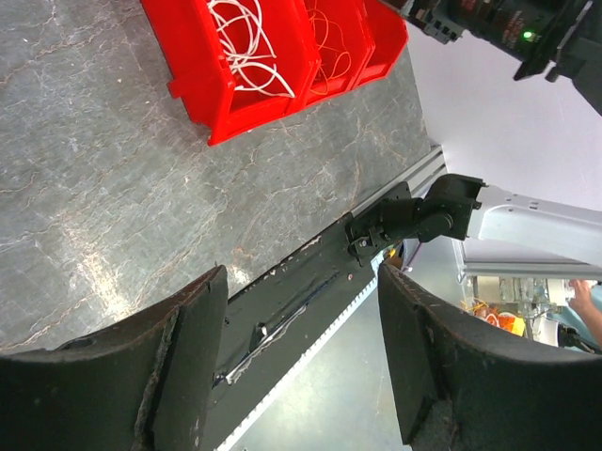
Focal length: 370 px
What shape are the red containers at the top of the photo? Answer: They are box-shaped, with straight sides and open tops.
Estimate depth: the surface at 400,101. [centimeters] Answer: 66.7cm
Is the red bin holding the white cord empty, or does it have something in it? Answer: It has something in it, as a loose white cord is lying inside.
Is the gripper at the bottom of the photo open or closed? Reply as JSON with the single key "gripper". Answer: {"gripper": "open"}
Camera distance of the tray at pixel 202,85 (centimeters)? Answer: 30.4cm
